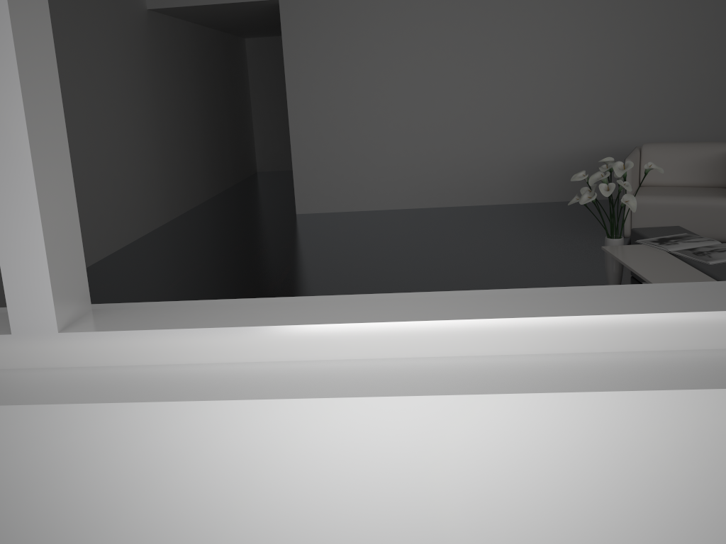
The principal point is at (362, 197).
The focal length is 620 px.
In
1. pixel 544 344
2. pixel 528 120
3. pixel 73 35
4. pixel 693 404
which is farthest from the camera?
pixel 528 120

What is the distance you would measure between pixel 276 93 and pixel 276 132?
672mm

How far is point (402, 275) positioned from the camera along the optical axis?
14.2 ft

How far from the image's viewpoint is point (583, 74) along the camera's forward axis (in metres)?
6.35

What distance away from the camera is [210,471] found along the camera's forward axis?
54.9 inches

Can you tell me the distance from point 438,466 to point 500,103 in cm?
548

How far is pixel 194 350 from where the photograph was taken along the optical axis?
1003 millimetres

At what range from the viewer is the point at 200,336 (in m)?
1.00

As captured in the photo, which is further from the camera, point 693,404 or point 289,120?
point 289,120

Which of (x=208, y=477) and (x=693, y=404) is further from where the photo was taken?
(x=208, y=477)

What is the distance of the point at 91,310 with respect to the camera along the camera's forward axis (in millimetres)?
1116

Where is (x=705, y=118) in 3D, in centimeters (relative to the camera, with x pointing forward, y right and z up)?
(633, 348, 80)

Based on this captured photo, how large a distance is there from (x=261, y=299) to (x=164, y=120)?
5.99m

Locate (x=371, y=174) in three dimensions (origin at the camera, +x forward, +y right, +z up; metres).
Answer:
(6.68, 0.09, 0.24)

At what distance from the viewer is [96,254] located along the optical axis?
17.2 ft

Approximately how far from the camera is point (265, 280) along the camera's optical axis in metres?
4.42

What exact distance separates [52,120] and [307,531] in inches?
40.7

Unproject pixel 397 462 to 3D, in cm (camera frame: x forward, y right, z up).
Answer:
(136, 7, -58)

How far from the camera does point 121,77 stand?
232 inches

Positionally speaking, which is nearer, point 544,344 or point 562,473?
point 544,344

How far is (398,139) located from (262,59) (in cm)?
475

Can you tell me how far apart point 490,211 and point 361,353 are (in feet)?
18.0

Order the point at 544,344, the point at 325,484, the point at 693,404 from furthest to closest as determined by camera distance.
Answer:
the point at 325,484 → the point at 693,404 → the point at 544,344
